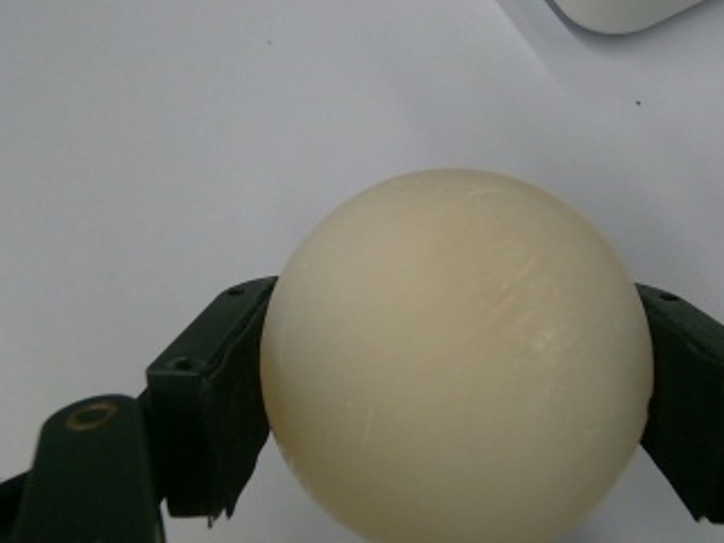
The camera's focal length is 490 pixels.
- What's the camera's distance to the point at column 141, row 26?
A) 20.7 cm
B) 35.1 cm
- A
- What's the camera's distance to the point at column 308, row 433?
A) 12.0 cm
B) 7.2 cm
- B
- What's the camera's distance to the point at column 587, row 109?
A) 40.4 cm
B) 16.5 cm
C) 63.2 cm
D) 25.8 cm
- B
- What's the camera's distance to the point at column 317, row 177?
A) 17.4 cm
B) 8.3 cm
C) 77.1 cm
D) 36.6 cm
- A
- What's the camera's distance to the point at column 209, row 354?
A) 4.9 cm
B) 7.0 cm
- B
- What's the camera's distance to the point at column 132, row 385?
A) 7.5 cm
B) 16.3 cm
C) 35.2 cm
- B
